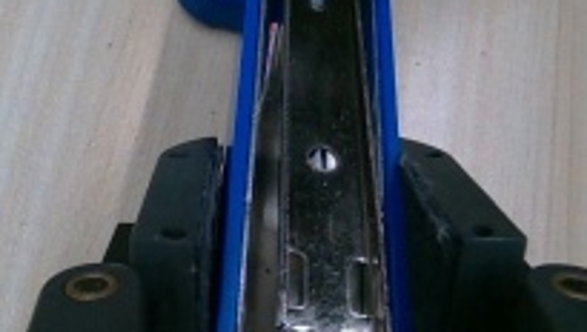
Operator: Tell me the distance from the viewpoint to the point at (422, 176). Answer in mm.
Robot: 87
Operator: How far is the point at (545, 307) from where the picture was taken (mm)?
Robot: 67
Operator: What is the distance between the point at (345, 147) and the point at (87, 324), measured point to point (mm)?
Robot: 45
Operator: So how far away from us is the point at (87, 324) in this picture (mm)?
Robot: 63
